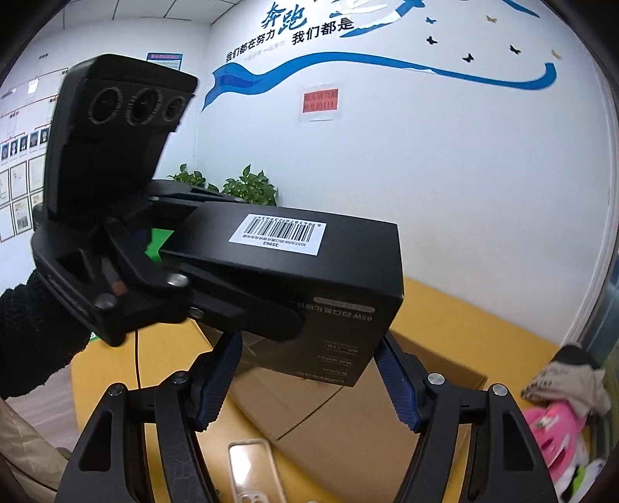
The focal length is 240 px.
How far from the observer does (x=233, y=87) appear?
137.8 centimetres

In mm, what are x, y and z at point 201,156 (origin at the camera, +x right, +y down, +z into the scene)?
(-1010, -1059, 1937)

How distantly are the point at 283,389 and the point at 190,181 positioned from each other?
2.082 metres

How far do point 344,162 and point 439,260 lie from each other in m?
0.604

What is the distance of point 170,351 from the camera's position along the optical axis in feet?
1.567

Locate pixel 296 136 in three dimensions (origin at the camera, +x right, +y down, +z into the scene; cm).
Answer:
(-5.4, -71.2, 115.3)

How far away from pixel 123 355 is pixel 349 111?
124.2 centimetres

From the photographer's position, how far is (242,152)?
149.9 centimetres

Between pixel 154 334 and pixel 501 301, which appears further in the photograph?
pixel 501 301

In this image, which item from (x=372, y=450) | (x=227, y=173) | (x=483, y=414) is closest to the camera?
(x=483, y=414)

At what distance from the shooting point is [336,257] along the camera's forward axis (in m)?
0.092

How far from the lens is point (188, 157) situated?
78.16 inches

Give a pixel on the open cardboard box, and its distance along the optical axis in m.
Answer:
(348, 406), 0.395 m

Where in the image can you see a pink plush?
(549, 426)

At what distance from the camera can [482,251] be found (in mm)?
703

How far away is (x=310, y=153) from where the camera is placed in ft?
3.684

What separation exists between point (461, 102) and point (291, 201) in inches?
40.10

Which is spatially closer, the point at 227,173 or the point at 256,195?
the point at 256,195

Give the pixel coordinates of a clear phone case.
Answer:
(252, 468)

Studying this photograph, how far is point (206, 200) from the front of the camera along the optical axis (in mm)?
146
